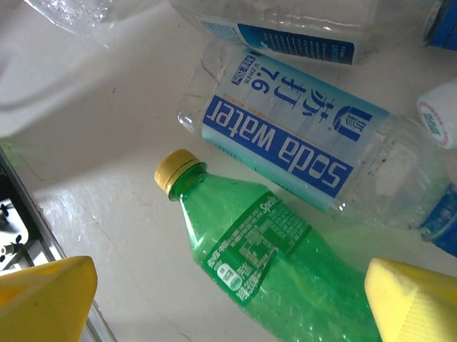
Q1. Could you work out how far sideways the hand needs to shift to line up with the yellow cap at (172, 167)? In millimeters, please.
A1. left: 35 mm

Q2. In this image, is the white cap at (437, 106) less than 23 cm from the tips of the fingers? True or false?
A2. true

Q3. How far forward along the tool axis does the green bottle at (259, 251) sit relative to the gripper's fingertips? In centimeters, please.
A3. 3.4 cm

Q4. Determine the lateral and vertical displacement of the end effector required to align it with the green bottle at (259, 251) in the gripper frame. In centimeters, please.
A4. right: 1.4 cm / down: 2.3 cm

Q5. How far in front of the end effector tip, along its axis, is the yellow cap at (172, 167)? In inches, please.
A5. 3.3 in

